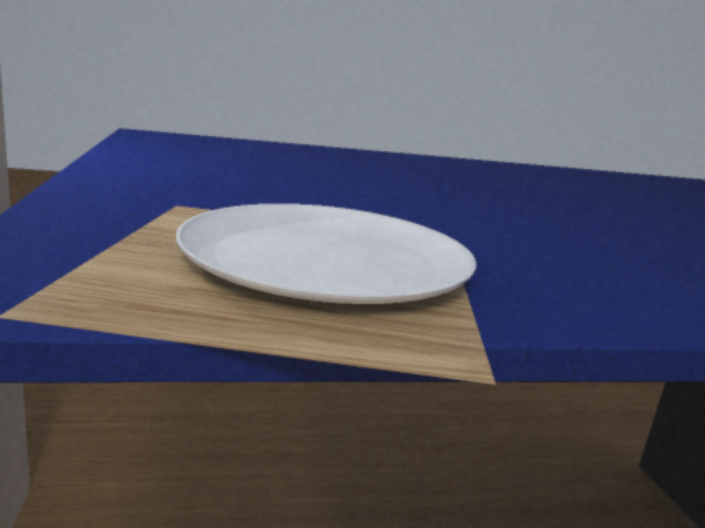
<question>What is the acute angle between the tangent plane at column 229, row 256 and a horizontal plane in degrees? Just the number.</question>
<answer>0</answer>
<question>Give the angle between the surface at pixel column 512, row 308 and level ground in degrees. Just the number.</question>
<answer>0</answer>
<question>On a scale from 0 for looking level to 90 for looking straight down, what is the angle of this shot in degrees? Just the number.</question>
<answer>18</answer>
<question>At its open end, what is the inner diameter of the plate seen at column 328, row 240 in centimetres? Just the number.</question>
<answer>25.6</answer>
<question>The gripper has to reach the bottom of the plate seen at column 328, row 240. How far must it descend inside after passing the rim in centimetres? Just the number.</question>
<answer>1.6</answer>
